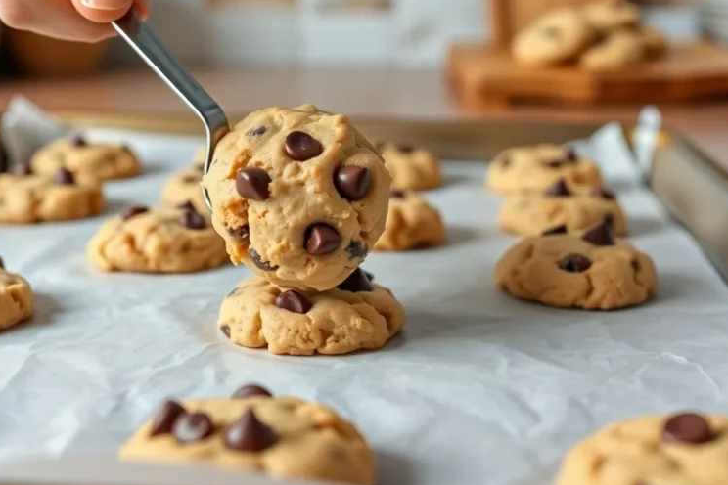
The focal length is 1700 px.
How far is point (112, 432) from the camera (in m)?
0.428
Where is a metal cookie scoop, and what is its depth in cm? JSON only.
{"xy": [176, 81], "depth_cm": 48.7}
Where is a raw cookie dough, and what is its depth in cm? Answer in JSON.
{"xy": [255, 437], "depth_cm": 39.3}
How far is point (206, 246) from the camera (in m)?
0.554
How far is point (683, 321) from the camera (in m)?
0.504
